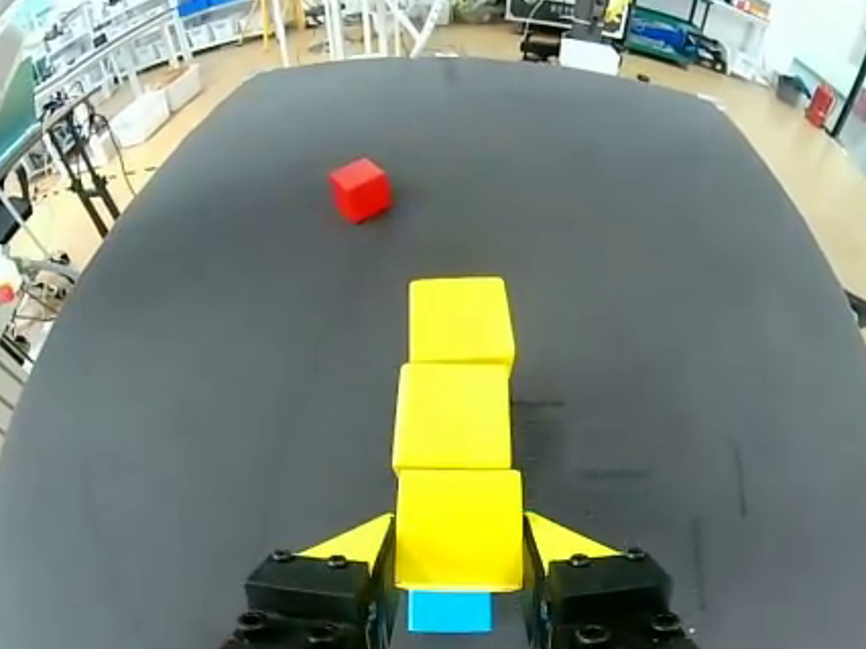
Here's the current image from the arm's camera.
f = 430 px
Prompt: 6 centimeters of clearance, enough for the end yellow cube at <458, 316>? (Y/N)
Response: Y

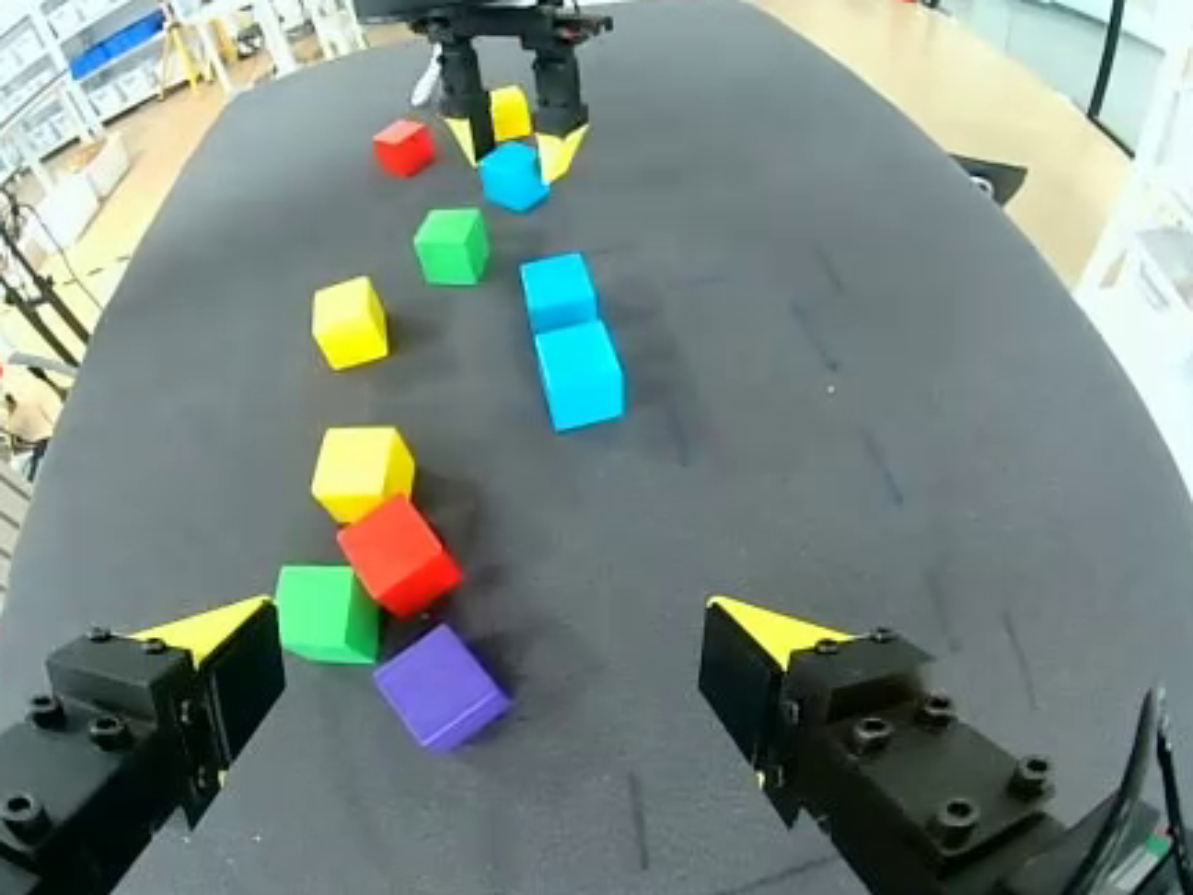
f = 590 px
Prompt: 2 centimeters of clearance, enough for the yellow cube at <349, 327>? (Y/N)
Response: N

